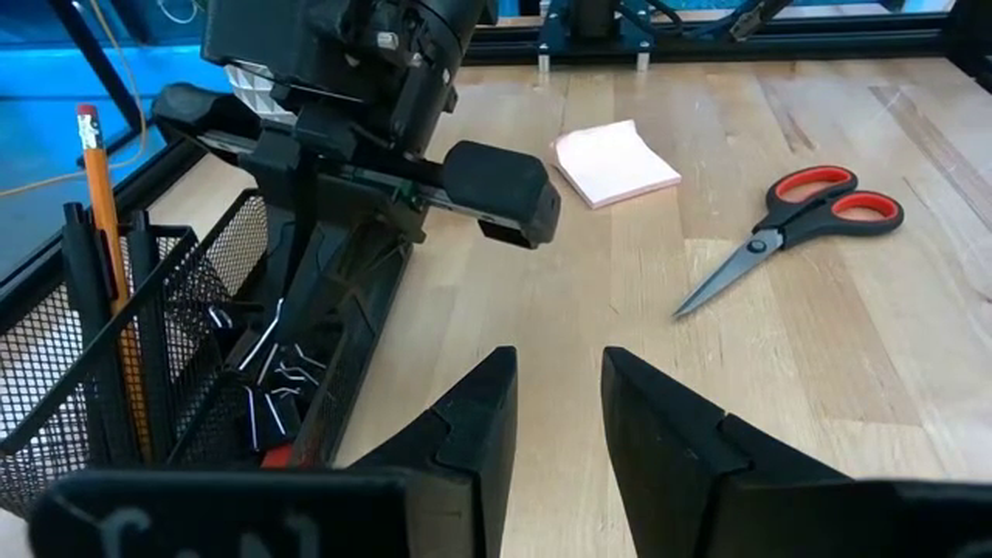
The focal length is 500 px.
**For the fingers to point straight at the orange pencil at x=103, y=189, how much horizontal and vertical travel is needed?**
Jog 17.8 centimeters to the left and 2.2 centimeters up.

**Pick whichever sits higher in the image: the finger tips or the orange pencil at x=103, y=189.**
In the image, the orange pencil at x=103, y=189 appears higher than the finger tips.

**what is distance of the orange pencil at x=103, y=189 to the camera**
The depth is 20.8 centimeters.

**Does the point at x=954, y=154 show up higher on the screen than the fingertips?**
Yes.

